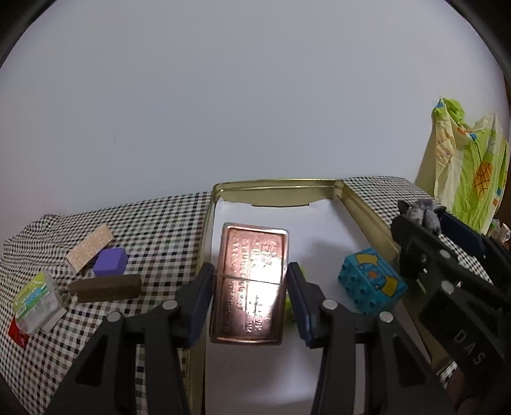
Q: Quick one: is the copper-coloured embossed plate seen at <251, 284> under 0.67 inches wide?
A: No
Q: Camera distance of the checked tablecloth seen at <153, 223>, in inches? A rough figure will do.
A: 11 inches
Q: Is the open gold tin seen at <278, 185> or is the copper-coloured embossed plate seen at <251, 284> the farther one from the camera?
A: The open gold tin
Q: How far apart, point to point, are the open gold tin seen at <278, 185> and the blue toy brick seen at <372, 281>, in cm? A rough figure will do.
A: 19 centimetres
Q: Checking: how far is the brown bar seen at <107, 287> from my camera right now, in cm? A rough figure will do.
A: 15 centimetres
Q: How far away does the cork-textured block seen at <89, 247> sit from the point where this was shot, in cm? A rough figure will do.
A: 18 centimetres
